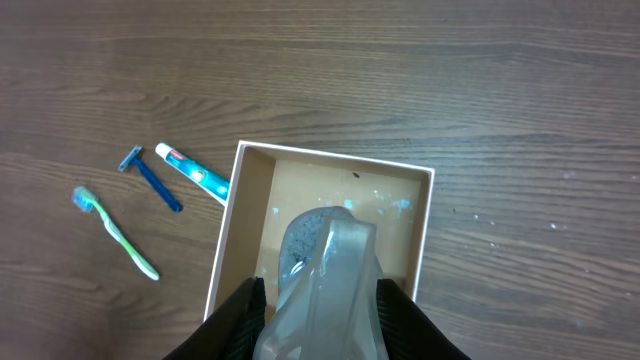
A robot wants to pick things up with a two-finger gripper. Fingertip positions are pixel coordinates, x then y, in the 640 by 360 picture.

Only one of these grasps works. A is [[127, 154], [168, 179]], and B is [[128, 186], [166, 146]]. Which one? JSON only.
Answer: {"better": "A", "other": "slips"}

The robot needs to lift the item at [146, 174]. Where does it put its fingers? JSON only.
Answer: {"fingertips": [[138, 184], [166, 171]]}

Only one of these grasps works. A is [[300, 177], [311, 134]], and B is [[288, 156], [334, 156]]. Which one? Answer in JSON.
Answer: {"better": "A", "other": "too_narrow"}

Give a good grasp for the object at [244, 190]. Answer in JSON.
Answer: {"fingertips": [[285, 138], [296, 170]]}

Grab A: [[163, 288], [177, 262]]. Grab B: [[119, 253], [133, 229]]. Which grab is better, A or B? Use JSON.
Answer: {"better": "B", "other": "misses"}

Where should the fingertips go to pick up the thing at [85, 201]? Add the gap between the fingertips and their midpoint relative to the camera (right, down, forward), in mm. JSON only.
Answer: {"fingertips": [[111, 239], [124, 223]], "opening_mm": 31, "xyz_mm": [-284, 75, 458]}

